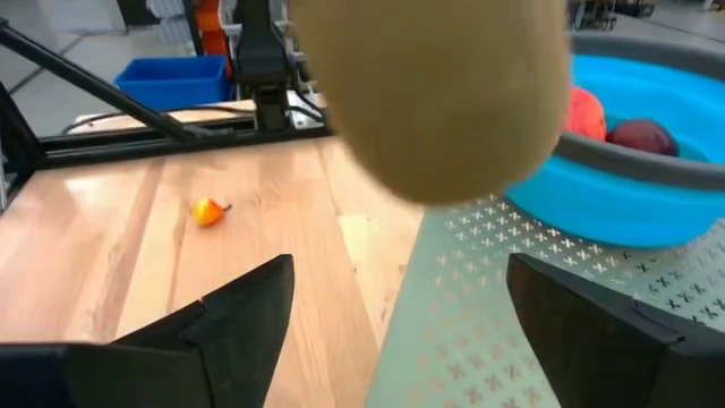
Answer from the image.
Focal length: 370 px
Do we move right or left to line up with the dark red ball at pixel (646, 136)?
The dark red ball at pixel (646, 136)? right.
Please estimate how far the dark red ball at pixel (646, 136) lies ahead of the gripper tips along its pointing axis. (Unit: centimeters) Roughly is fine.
14 centimeters.
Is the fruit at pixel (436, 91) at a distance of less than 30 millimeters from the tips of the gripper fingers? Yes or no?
No.
